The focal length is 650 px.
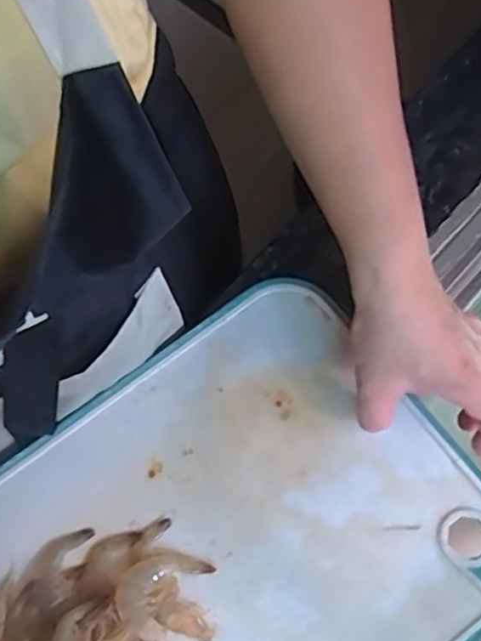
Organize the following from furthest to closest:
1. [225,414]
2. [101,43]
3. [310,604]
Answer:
[225,414], [310,604], [101,43]

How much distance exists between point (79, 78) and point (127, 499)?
0.291 metres

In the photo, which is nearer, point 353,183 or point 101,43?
point 101,43

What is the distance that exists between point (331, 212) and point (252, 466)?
17.3cm

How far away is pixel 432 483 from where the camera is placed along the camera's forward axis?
421 mm

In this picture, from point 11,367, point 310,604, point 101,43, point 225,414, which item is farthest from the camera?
point 225,414

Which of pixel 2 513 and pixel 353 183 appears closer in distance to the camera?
pixel 353 183

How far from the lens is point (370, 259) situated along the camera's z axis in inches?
14.67

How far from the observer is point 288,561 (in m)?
0.411

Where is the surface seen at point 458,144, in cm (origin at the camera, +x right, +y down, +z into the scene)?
(16.7, -13.3, 52.1)

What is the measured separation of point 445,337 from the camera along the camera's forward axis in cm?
39.0

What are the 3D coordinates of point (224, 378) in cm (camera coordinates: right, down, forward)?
(-1.1, 4.2, 45.8)

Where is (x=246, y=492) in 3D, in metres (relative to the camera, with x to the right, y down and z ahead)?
(0.004, 0.116, 0.428)

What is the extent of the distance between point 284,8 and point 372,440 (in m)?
0.262

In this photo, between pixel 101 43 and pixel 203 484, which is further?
pixel 203 484

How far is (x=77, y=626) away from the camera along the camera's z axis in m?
0.379

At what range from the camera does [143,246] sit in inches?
11.48

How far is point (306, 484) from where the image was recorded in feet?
1.405

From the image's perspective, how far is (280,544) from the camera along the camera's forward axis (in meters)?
0.415

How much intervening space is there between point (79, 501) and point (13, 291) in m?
0.172

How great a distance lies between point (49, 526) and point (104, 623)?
0.250ft

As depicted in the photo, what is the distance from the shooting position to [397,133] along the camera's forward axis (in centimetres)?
37.5

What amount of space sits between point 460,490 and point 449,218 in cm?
21.1
